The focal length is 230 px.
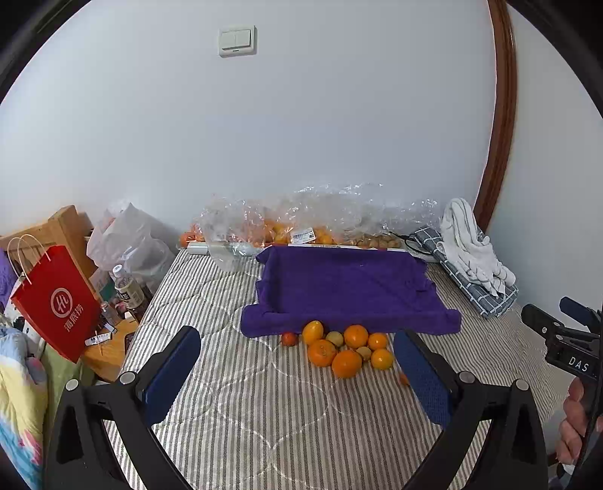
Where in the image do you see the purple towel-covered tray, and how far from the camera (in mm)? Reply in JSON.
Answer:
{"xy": [347, 287], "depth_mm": 459}

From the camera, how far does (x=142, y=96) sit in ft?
1.29

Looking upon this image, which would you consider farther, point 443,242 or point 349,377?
point 443,242

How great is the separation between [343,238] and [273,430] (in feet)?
1.50

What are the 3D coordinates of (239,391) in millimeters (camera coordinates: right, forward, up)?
(-82, 275, -177)

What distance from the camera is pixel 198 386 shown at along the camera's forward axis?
27.1 centimetres

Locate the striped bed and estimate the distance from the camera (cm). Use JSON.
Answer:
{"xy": [264, 407], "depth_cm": 25.4}

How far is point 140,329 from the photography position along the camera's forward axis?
13.28 inches

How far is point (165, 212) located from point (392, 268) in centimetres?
65.0

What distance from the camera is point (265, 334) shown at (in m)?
0.35

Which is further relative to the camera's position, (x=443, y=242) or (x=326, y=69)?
(x=443, y=242)

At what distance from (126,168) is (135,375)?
28.17 inches

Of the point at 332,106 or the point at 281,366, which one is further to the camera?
the point at 332,106

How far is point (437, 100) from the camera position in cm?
44.2

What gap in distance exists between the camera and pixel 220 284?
1.489 feet

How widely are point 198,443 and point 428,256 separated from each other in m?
0.62

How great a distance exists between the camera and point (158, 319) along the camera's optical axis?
0.36 m

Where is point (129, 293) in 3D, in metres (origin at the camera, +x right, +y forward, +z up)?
(-0.417, 0.454, -0.078)

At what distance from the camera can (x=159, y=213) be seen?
2.002 feet
